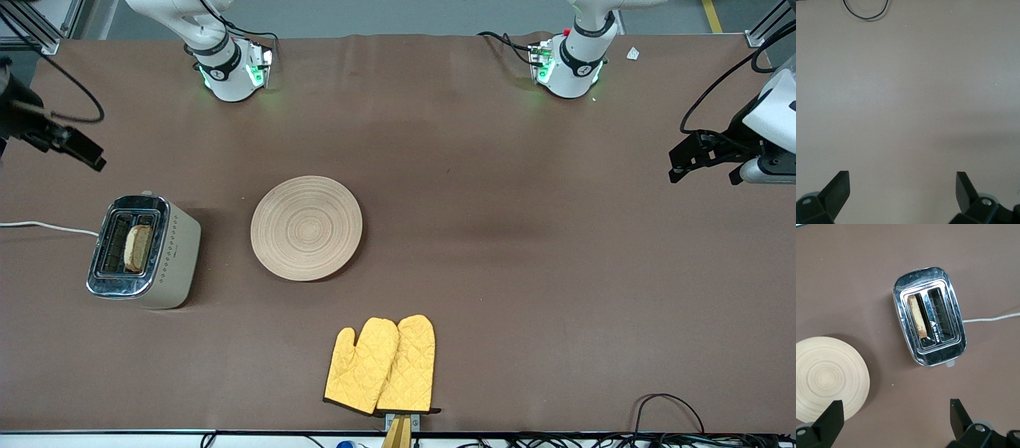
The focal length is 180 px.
[request] Could you work out the distance between the spot at pixel x=815, y=169 and the table at x=902, y=189? Tell me briefly.
[reply] Around 313 mm.
[request] Less than 1000 mm between the lens and the spot at pixel x=824, y=77? Answer yes or no.
[reply] yes
[request] depth of the table at x=902, y=189
Tell me briefly.
[reply] It's 626 mm away.
[request] How much distance separates the camera from the spot at pixel x=856, y=194? Tell me briefly.
[reply] It's 636 mm away.
[request] Calculate the distance from the spot at pixel x=856, y=194 to the spot at pixel x=877, y=190. Tell me briefly.
[reply] Just about 78 mm.
[request] The spot at pixel x=877, y=190 is how far from the camera? Tell me briefly.
[reply] Looks like 631 mm.
